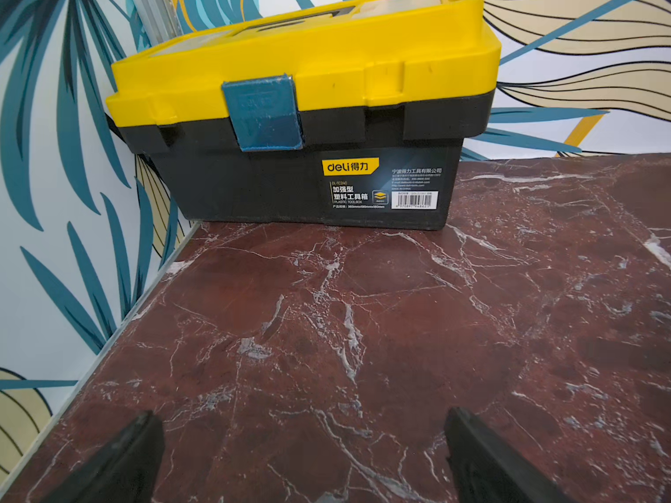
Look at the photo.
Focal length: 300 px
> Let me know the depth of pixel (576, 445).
186 millimeters
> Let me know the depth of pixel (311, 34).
224 millimeters
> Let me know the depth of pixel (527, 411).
200 millimeters
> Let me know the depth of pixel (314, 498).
173 millimeters
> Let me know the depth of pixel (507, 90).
389 millimeters
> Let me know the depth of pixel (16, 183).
228 millimeters
